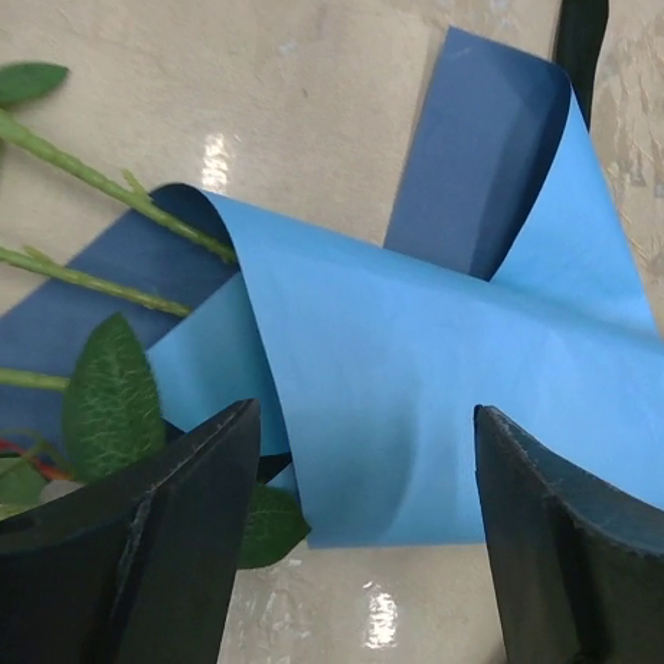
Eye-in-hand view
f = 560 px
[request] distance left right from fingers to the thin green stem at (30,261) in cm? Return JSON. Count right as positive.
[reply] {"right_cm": -12.1}
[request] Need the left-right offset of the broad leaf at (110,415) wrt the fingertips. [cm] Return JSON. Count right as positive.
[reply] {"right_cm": -7.0}
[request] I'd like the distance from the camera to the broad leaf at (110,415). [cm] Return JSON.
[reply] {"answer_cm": 15.2}
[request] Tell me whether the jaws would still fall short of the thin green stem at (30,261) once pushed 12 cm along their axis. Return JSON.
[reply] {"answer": false}
